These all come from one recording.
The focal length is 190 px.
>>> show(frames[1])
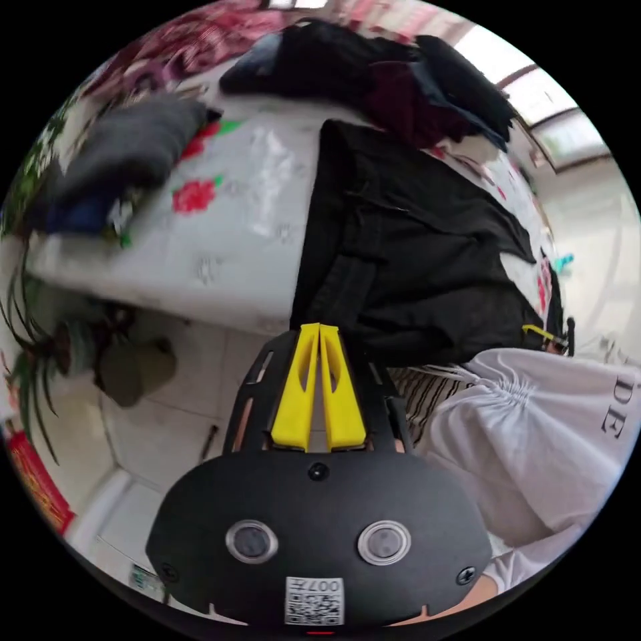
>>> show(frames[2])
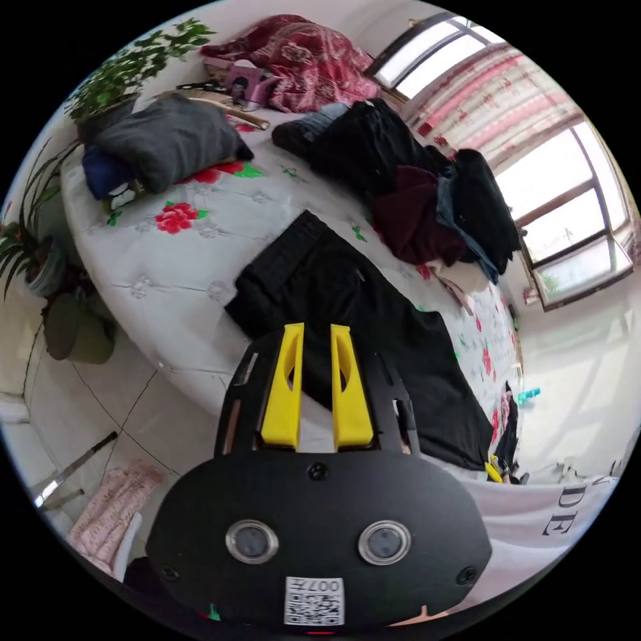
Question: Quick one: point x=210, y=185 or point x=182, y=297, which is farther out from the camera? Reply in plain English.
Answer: Point x=210, y=185.

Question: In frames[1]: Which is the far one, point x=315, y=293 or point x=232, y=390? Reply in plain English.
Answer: It's point x=232, y=390.

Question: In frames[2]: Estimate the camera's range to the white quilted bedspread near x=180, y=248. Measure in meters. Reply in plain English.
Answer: That's 0.203 m.

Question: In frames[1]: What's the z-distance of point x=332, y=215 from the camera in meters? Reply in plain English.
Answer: Roughly 0.271 m from the viewpoint.

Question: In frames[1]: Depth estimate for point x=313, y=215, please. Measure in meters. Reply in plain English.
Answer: The camera is 0.267 m from point x=313, y=215.

